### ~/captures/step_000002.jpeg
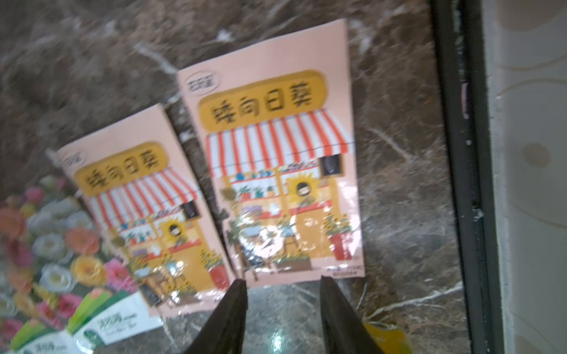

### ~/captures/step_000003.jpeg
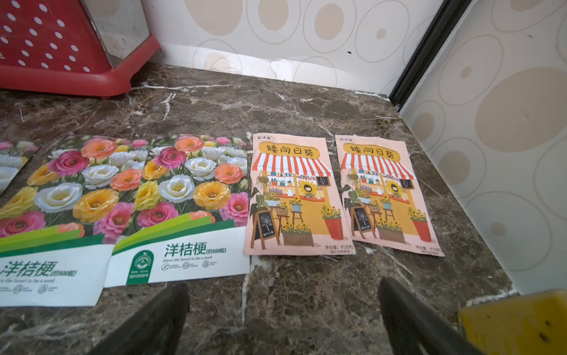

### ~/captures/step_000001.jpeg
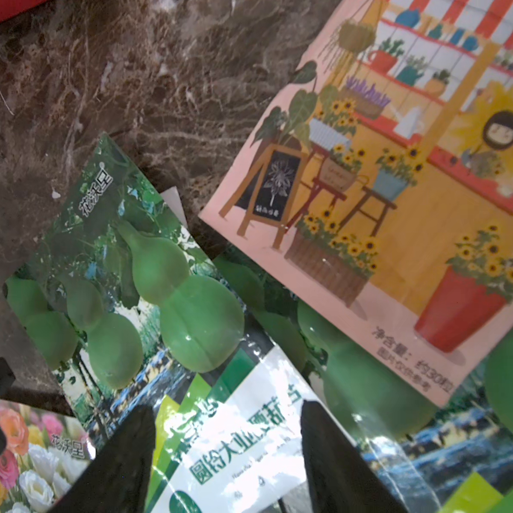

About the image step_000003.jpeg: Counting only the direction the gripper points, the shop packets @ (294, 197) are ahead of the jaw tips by 14 centimeters.
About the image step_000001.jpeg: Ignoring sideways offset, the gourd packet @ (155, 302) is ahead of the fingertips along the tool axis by 6 centimeters.
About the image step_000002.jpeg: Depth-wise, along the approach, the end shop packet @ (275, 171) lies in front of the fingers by 7 centimeters.
